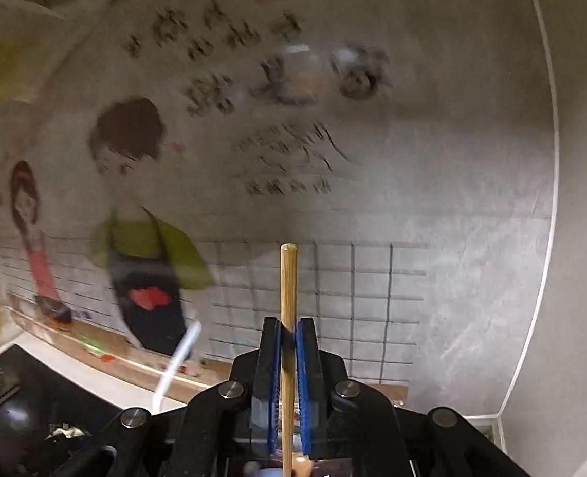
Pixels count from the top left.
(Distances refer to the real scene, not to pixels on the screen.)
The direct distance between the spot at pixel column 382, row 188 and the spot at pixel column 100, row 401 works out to 62.3 cm.
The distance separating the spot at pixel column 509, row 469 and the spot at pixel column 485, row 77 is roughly 31.7 cm.
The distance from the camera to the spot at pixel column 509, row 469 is 4.3 cm.
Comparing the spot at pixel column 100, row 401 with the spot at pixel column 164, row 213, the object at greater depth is the spot at pixel column 100, row 401.
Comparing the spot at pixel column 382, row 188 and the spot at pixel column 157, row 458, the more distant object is the spot at pixel column 382, row 188.
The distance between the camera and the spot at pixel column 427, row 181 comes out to 28.9 cm.
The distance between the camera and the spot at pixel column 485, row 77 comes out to 23.7 cm.
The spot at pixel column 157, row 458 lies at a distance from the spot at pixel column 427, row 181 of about 30.4 cm.
